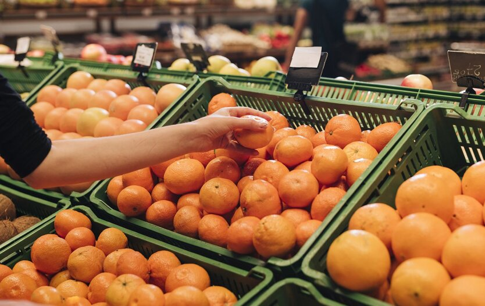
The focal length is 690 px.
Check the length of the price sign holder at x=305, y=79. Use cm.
It measures roughly 11.2 cm.

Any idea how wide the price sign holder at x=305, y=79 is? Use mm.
My estimate is 67 mm.

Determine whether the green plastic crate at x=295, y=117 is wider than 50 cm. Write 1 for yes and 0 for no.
0

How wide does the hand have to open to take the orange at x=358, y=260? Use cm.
It's about 8.9 cm across.

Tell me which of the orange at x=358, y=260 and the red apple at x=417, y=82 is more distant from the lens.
That would be the red apple.

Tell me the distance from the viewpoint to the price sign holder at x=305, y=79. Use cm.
141.3 cm, roughly.

